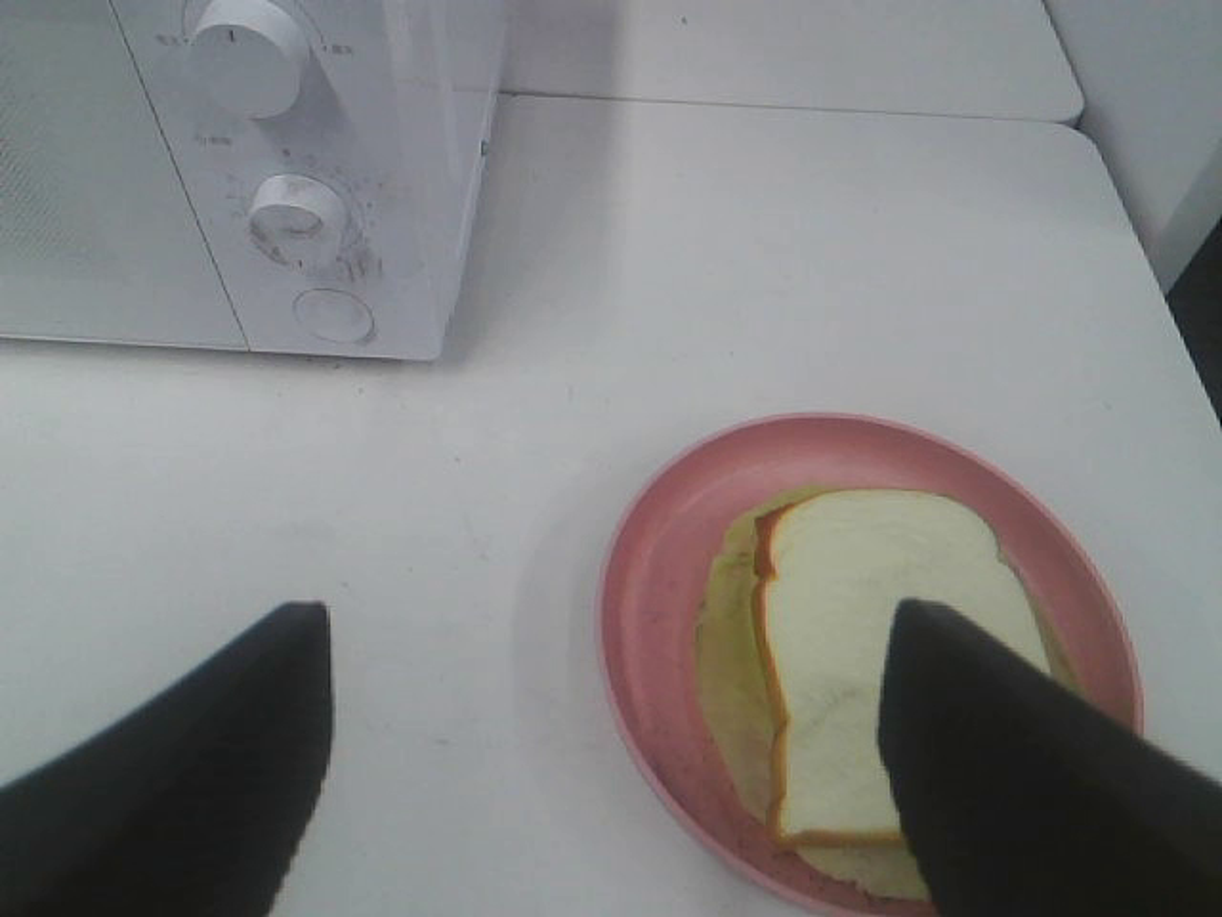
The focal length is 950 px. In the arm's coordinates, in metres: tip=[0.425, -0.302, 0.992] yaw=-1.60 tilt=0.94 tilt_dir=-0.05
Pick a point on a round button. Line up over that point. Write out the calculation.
Round button: pixel (333, 316)
Going straight down, the gripper lands at: (573, 913)
Error right in the image ≈ -0.114 m
Error up in the image ≈ 0.241 m
Image right, in the arm's axes = (cos(yaw), sin(yaw)) = (cos(-1.60), sin(-1.60)) = (-0.029, -1.000)
Image up, in the arm's axes = (-sin(yaw), cos(yaw)) = (1.000, -0.029)
Move = error right * image right + error up * image up = -0.114 * (-0.029, -1.000) + 0.241 * (1.000, -0.029) = (0.244, 0.107) m
New position = tip + move = (0.425, -0.302) + (0.244, 0.107) = (0.669, -0.195) m
Distance to move = sqrt(0.244^2 + 0.107^2) = 0.266 m
Already lined up (within 0.02 m)? 0.266 >= 0.02, so no
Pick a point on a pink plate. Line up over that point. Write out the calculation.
Pink plate: pixel (669, 539)
Going straight down, the gripper lands at: (573, 913)
Error right in the image ≈ 0.039 m
Error up in the image ≈ 0.142 m
Image right, in the arm's axes = (cos(yaw), sin(yaw)) = (cos(-1.60), sin(-1.60)) = (-0.029, -1.000)
Image up, in the arm's axes = (-sin(yaw), cos(yaw)) = (1.000, -0.029)
Move = error right * image right + error up * image up = 0.039 * (-0.029, -1.000) + 0.142 * (1.000, -0.029) = (0.141, -0.043) m
New position = tip + move = (0.425, -0.302) + (0.141, -0.043) = (0.566, -0.345) m
Distance to move = sqrt(0.141^2 + (-0.043)^2) = 0.147 m
Already lined up (within 0.02 m)? 0.147 >= 0.02, so no
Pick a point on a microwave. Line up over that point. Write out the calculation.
Microwave: pixel (235, 172)
Going straight down, the gripper lands at: (573, 913)
Error right in the image ≈ -0.137 m
Error up in the image ≈ 0.247 m
Image right, in the arm's axes = (cos(yaw), sin(yaw)) = (cos(-1.60), sin(-1.60)) = (-0.029, -1.000)
Image up, in the arm's axes = (-sin(yaw), cos(yaw)) = (1.000, -0.029)
Move = error right * image right + error up * image up = -0.137 * (-0.029, -1.000) + 0.247 * (1.000, -0.029) = (0.251, 0.130) m
New position = tip + move = (0.425, -0.302) + (0.251, 0.130) = (0.676, -0.172) m
Distance to move = sqrt(0.251^2 + 0.130^2) = 0.283 m
Already lined up (within 0.02 m)? 0.283 >= 0.02, so no
